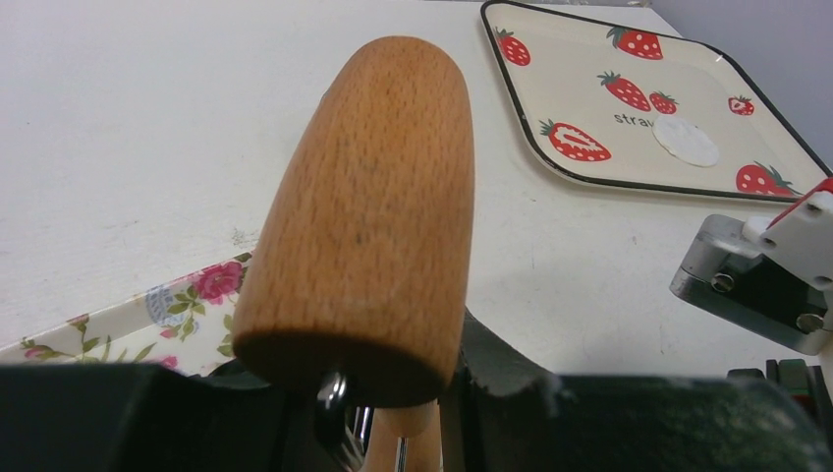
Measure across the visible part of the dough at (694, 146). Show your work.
Real span ~ 7.3 cm
Opposite edges: (654, 122), (717, 161)
Span in pixels = sqrt((717 - 654)**2 + (161 - 122)**2) = 74 px
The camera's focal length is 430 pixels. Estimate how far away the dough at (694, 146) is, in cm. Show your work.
Distance from the camera = focal length * real span / span in pixels = 430 * 7.3 / 74 = 42.4 cm
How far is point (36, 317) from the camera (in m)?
0.199
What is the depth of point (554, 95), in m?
0.411
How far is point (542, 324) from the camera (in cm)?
26.7
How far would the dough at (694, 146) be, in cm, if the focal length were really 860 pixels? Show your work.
Distance from the camera = focal length * real span / span in pixels = 860 * 7.3 / 74 = 84.8 cm
